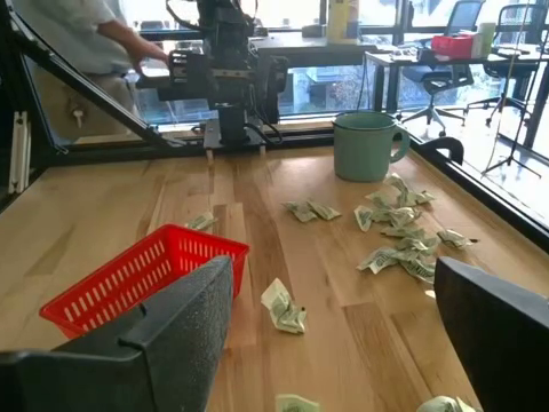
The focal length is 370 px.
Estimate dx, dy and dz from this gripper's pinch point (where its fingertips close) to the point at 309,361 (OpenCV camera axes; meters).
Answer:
(0.012, 0.118, 0.219)

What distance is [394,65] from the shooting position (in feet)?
7.89

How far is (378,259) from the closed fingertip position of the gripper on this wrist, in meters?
0.35

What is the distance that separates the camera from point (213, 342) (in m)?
0.09

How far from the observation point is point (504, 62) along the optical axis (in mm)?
2409

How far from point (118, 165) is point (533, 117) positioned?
3361 millimetres

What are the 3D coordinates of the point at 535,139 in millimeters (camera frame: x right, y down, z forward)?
(2370, -608, 3191)

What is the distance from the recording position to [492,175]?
2.64 metres

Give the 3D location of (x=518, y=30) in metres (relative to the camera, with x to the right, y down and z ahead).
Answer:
(2.233, -1.609, 3.228)

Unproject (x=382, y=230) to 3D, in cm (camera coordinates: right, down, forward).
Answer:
(14.7, 3.3, 49.7)

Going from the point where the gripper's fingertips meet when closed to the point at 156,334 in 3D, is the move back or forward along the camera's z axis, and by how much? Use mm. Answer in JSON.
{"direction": "back", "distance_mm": 43}

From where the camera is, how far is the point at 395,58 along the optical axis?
242.1 cm

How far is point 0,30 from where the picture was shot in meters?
0.65

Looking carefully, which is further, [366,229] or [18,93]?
[18,93]

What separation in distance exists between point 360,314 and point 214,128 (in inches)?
22.85

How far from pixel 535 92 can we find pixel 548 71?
0.25 m

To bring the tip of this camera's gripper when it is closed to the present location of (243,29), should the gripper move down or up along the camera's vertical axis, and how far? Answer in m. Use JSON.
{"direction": "up", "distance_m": 0.291}

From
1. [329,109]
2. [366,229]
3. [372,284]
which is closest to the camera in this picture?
[372,284]

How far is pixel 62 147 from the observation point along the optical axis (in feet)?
2.56

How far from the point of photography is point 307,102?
3.01 metres

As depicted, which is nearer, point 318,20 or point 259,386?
point 259,386

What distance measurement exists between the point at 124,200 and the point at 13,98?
0.30m

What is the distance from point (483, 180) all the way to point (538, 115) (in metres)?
3.02

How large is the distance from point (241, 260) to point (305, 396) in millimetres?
137

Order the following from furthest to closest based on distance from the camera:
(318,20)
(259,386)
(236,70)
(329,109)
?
(329,109) > (318,20) > (236,70) > (259,386)

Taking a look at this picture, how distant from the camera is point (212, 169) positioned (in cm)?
70.5

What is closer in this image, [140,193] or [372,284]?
[372,284]
